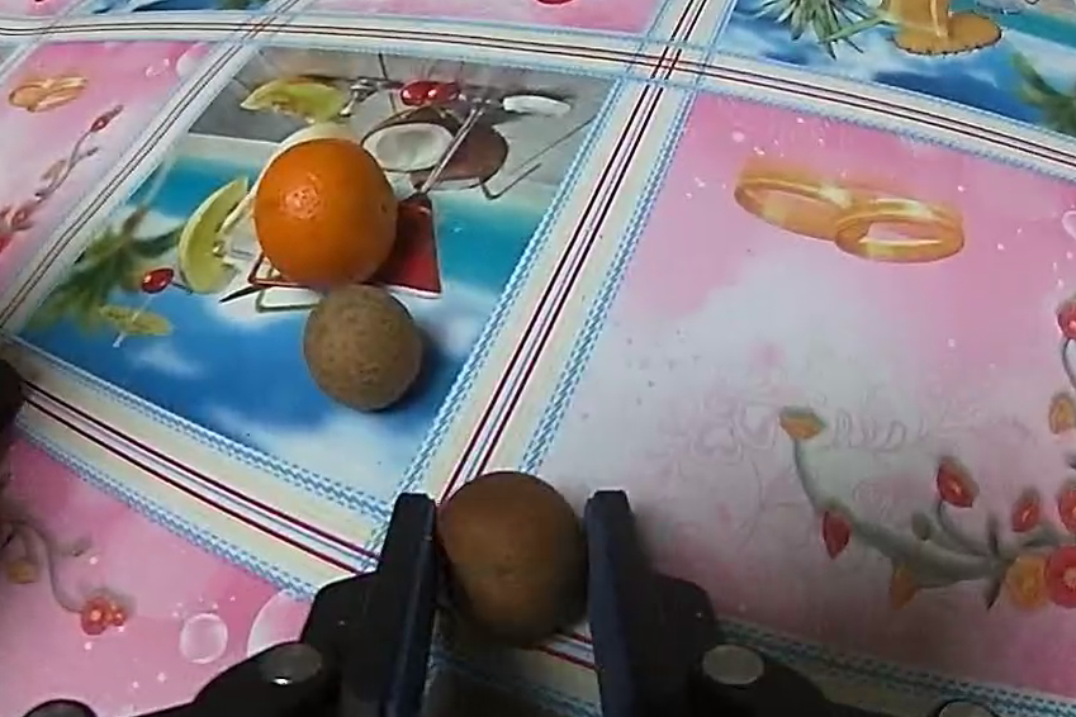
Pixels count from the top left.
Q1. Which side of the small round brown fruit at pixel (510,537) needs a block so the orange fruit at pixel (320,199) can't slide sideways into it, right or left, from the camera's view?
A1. Left.

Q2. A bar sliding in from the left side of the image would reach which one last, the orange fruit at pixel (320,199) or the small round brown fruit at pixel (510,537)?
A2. The small round brown fruit.

